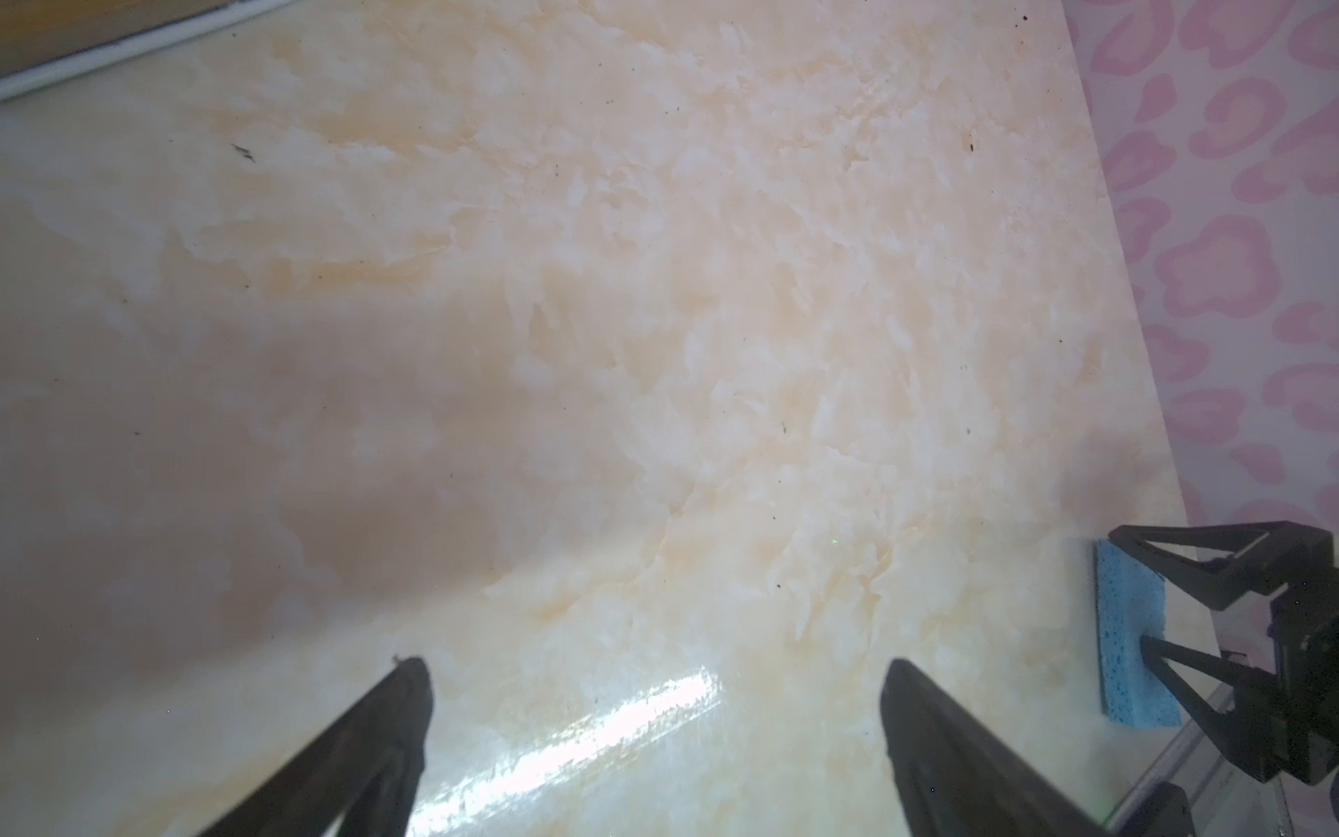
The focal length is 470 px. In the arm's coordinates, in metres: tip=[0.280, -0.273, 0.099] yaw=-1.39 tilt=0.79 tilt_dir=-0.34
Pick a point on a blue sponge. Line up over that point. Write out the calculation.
Blue sponge: at (1132, 597)
Spot straight below the gripper: (537, 610)
Error right in the picture ~ 0.430 m
Error up in the picture ~ -0.023 m, after correcting for the viewing angle (in raw pixels, the point is above the landing spot)
Picture right, in the arm's axes = (cos(yaw), sin(yaw)) = (cos(-1.39), sin(-1.39)) = (0.180, -0.984)
Picture up, in the arm's axes = (-sin(yaw), cos(yaw)) = (0.984, 0.180)
Move = error right * picture right + error up * picture up = 0.430 * (0.180, -0.984) + (-0.023) * (0.984, 0.180) = (0.055, -0.427) m
Target = tip + move = (0.280, -0.273) + (0.055, -0.427) = (0.335, -0.700) m
Distance to move = sqrt(0.055**2 + (-0.427)**2) = 0.431 m
Lined up before the move (within 0.02 m)? 0.431 >= 0.02, so no
